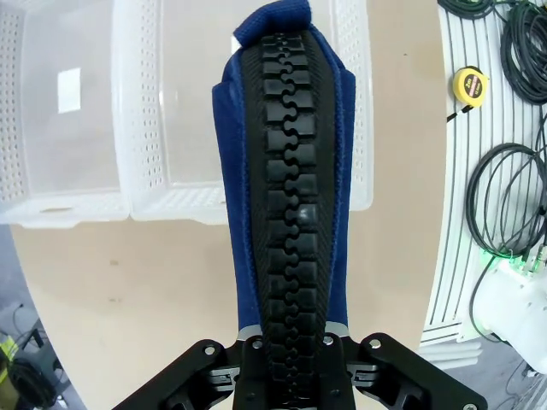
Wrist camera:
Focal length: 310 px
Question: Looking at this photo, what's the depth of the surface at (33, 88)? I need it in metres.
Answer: 0.286 metres

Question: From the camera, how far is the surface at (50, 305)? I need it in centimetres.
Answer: 37.2 centimetres

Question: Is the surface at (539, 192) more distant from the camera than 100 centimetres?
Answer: nope

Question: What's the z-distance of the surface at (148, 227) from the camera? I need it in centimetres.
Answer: 33.9 centimetres

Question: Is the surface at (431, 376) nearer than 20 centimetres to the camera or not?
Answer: yep

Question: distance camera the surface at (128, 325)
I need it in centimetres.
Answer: 37.7 centimetres

